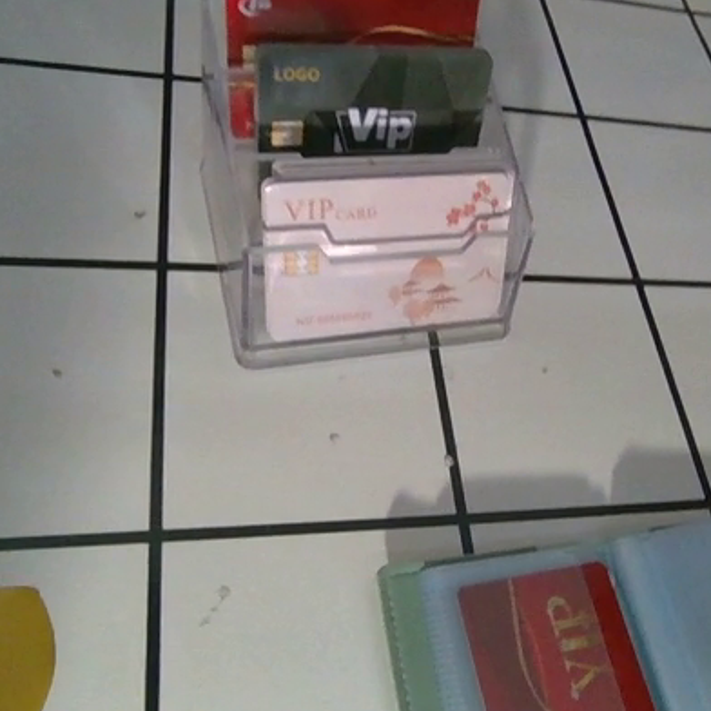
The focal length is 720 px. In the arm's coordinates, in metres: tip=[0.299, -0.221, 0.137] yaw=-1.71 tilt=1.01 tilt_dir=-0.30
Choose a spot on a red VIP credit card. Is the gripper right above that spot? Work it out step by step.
Red VIP credit card: at (570, 697)
Spot straight below the gripper: (276, 708)
Gap right in the image ≈ 0.084 m
Gap up in the image ≈ 0.004 m
Image right, in the arm's axes = (cos(yaw), sin(yaw)) = (cos(-1.71), sin(-1.71)) = (-0.139, -0.990)
Image up, in the arm's axes = (-sin(yaw), cos(yaw)) = (0.990, -0.139)
Move = gap right · image right + gap up · image up = 0.084 · (-0.139, -0.990) + 0.004 · (0.990, -0.139) = (-0.008, -0.084) m
Target = tip + move = (0.299, -0.221) + (-0.008, -0.084) = (0.291, -0.305) m
Length of the move = √((-0.008)² + (-0.084)²) = 0.084 m
Lined up (within 0.02 m)? 0.084 ≥ 0.02, so no
